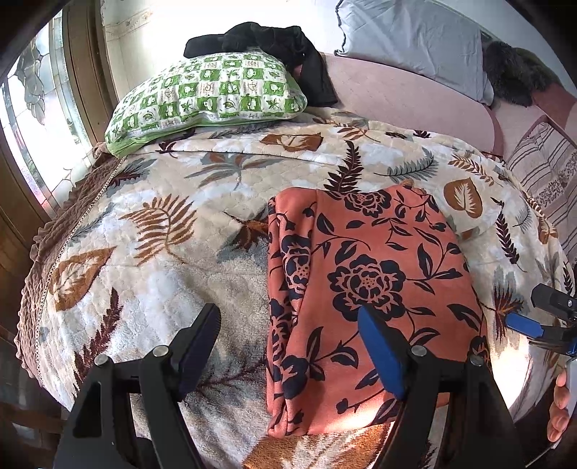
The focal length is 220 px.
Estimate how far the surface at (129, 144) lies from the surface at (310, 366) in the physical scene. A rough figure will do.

~57 centimetres.

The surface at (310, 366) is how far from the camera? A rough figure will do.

~14 centimetres.

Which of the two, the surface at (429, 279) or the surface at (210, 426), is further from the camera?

The surface at (429, 279).

